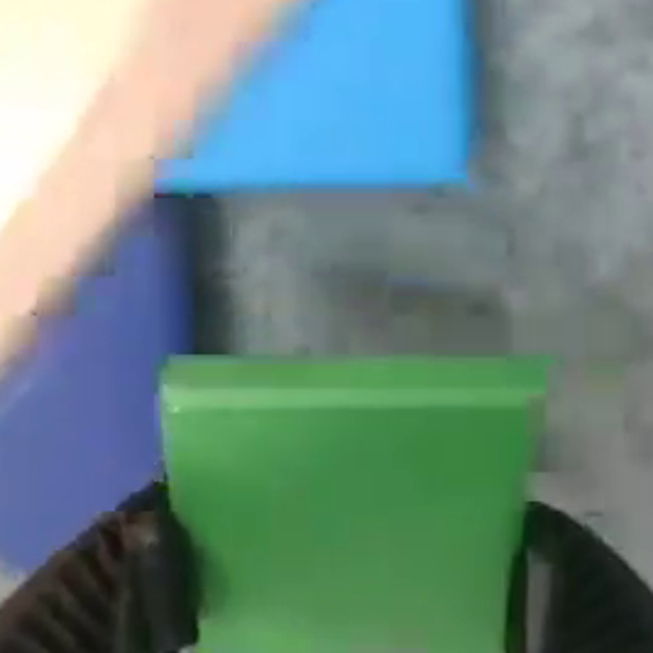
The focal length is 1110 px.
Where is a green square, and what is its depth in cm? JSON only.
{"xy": [346, 512], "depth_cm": 11.4}
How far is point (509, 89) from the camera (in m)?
0.115
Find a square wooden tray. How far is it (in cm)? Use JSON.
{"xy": [67, 248], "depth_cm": 11.4}
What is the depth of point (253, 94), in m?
0.109
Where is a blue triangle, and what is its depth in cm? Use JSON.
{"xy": [363, 40], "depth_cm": 10.6}
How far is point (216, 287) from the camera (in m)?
0.127
